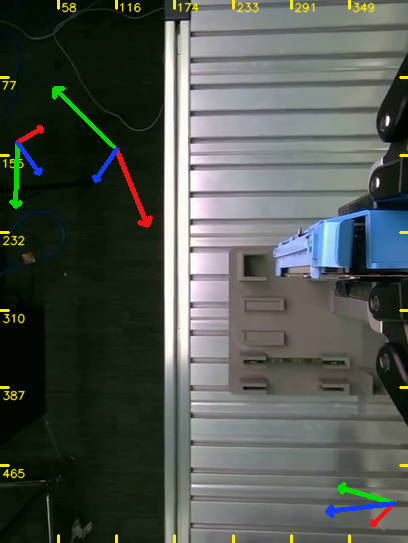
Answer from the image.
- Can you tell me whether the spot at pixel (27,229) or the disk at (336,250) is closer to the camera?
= disk at (336,250)
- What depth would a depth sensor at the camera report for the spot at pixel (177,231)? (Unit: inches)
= 19.3
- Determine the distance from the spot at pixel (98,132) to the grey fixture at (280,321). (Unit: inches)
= 46.7
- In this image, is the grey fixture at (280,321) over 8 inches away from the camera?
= Yes.
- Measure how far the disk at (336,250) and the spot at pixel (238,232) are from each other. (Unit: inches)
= 14.6
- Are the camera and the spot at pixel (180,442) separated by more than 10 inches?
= Yes.
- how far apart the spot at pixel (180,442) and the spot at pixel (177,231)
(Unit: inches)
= 12.0
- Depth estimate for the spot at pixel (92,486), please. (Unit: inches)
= 51.1
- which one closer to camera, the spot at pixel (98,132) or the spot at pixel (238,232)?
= spot at pixel (238,232)
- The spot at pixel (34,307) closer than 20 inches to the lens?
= No.
